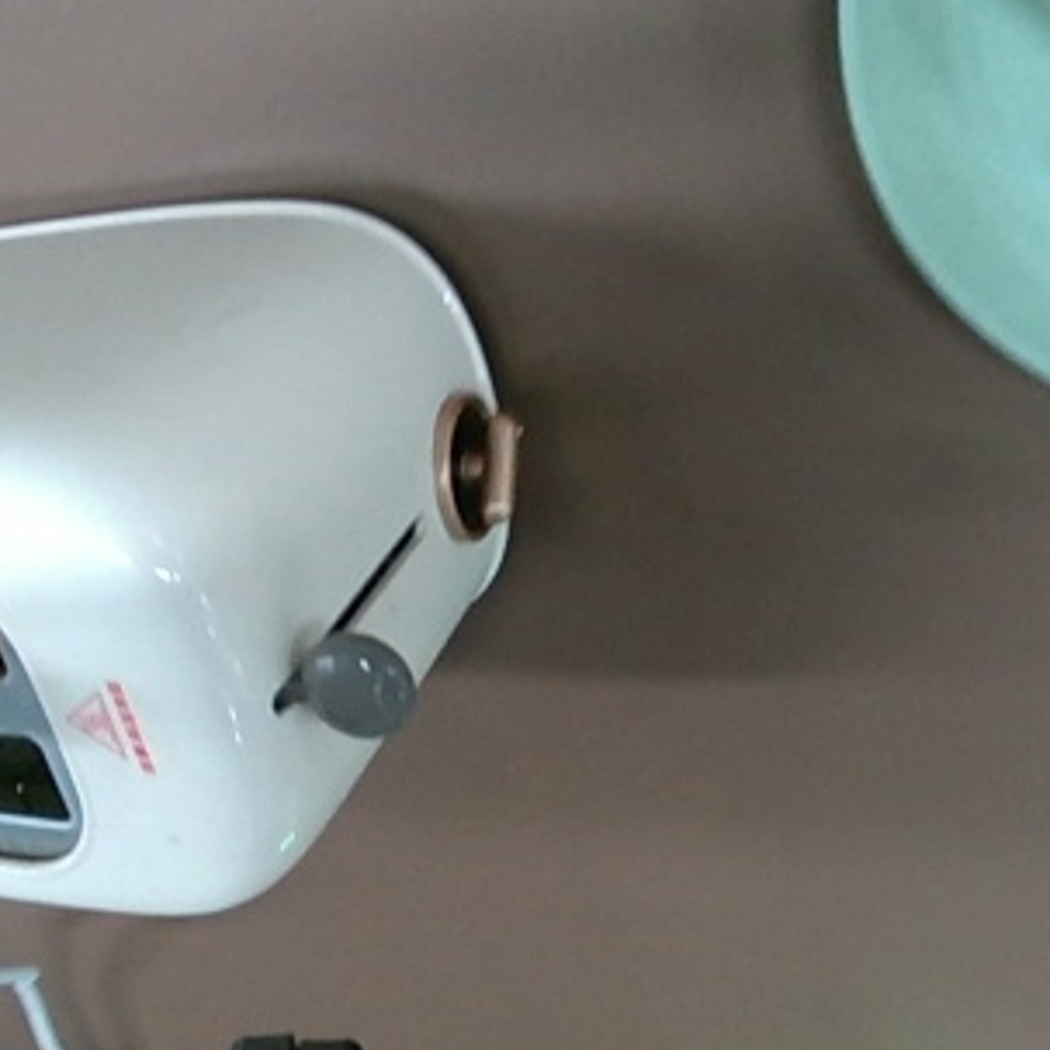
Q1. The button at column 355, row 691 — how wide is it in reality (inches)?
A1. 0.9 inches

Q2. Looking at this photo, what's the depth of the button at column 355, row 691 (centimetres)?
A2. 27.0 centimetres

